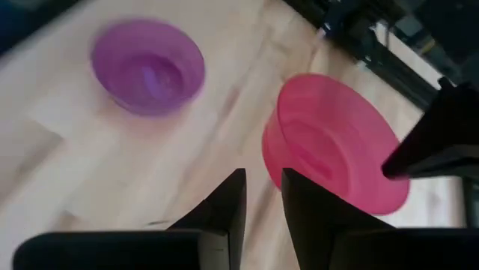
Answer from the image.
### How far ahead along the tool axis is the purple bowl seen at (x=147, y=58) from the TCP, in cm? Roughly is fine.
23

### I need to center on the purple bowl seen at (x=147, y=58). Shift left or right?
left

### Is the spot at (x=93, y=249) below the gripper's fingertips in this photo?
yes

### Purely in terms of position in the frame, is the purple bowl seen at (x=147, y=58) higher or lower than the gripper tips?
higher

